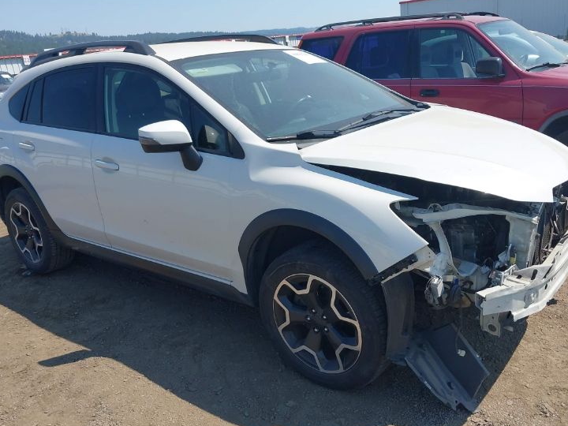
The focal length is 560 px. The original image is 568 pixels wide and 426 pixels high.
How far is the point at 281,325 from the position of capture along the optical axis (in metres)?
3.22

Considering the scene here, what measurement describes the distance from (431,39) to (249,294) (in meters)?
4.36

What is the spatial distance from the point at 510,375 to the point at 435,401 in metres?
0.50

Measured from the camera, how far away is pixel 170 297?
4.47m

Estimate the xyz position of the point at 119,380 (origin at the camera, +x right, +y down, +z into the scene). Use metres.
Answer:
(-1.01, 1.03, 3.43)

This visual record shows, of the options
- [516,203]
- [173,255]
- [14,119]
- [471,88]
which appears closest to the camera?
[516,203]

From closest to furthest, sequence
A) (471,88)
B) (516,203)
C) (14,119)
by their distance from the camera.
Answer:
(516,203)
(14,119)
(471,88)

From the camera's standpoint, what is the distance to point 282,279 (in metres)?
3.10

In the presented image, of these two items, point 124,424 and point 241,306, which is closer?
point 124,424

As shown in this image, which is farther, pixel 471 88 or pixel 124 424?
pixel 471 88

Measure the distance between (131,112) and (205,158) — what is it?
0.86 meters

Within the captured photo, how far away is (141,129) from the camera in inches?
124

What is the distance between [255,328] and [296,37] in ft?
90.3

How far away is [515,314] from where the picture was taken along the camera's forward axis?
8.64ft

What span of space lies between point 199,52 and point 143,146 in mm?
1030

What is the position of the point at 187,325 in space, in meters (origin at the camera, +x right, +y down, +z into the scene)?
(-0.69, 0.81, 4.00)

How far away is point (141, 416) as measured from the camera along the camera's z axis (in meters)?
3.09

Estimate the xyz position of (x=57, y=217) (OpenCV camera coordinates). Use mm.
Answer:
(-1834, 35, 4531)

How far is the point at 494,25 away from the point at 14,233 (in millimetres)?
5580

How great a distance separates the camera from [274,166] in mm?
3101

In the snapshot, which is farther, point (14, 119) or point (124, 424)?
point (14, 119)

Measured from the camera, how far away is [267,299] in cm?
322

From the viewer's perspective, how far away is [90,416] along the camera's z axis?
3.13 metres
